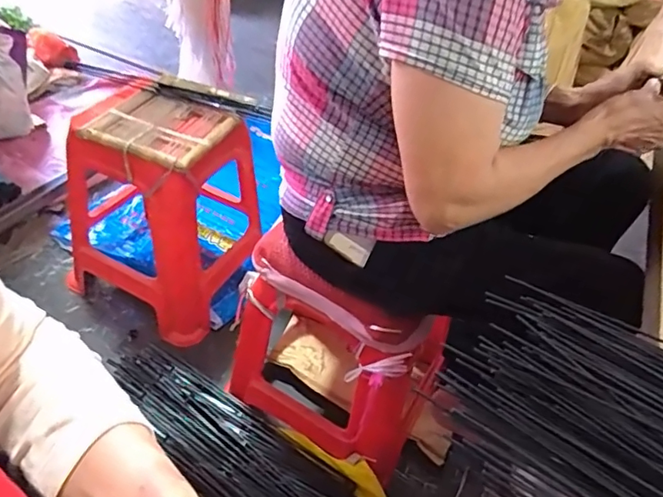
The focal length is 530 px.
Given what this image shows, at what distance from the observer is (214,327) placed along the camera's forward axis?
1.283 m

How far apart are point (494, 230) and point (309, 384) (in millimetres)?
609

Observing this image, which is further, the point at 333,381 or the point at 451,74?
the point at 333,381

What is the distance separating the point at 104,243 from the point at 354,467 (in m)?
0.886

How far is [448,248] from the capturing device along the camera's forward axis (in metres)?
0.755

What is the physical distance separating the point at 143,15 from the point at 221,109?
5.303 feet

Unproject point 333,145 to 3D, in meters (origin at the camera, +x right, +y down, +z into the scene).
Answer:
(0.002, -0.131, 0.674)

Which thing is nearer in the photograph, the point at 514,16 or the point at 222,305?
the point at 514,16

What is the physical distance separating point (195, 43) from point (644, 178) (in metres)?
1.294

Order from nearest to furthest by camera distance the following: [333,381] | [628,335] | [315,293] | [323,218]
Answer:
[628,335] < [323,218] < [315,293] < [333,381]

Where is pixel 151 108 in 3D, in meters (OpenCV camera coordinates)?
(-0.376, -0.294, 1.117)

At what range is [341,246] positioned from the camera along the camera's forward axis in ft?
2.323

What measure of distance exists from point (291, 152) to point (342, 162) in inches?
2.83

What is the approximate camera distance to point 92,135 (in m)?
1.008

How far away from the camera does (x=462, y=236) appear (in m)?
0.750

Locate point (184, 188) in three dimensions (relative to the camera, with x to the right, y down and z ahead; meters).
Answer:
(-0.281, -0.114, 1.018)

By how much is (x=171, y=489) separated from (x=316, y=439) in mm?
792

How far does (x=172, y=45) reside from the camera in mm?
2262

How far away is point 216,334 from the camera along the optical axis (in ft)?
4.200

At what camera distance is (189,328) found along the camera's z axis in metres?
1.236

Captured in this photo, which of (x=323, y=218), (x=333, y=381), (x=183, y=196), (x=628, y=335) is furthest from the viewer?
(x=333, y=381)

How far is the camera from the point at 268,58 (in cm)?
226.1

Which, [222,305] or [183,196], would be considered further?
[222,305]
